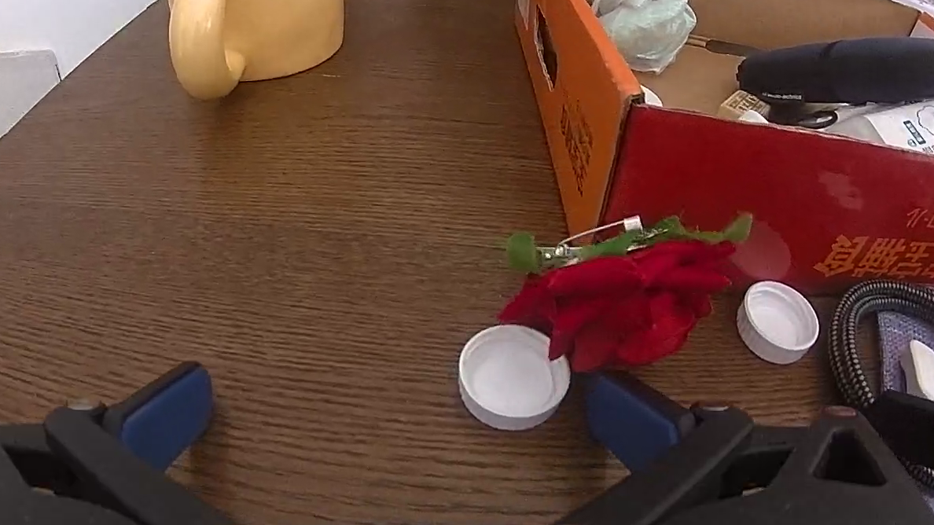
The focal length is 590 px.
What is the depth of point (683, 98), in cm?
28.3
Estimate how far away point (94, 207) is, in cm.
21.5
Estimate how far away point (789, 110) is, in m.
0.250
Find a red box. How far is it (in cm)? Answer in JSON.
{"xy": [797, 205], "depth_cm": 15.0}
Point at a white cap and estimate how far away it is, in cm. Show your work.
Location: (513, 376)
Endpoints: (457, 378), (570, 378)
Size in pixels = 570 − 457 = 113 px
True size ≈ 3.0 cm
Distance from the camera = focal length × true size / size in pixels = 590 × 3.0 / 113 = 15.7 cm
